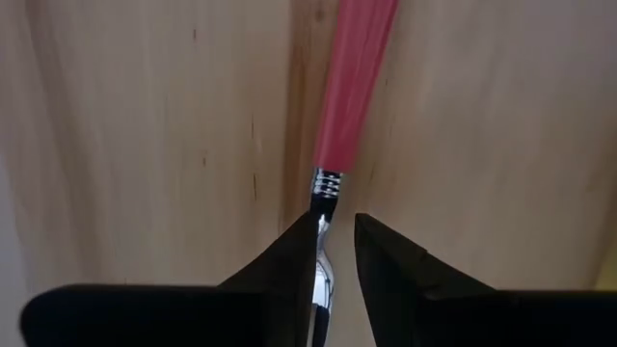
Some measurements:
### Find the gripper displacement, left-right and up-down in the camera view, that aligns it with the red handle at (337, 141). Answer in a sentence.
Correction is 0.2 cm to the left and 3.2 cm up.

